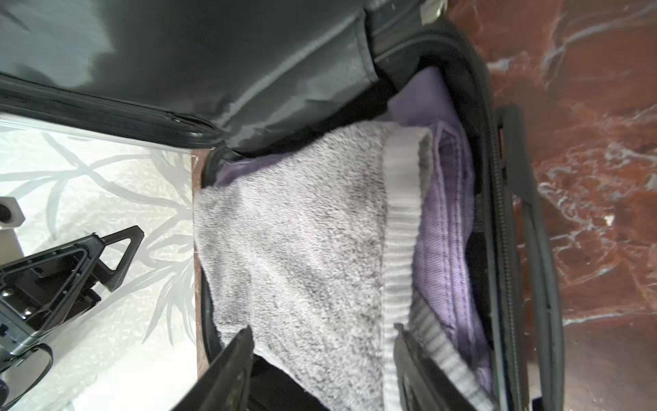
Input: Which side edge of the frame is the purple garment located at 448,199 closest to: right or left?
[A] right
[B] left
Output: A
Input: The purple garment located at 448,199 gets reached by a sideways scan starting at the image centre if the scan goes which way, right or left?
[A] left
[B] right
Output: B
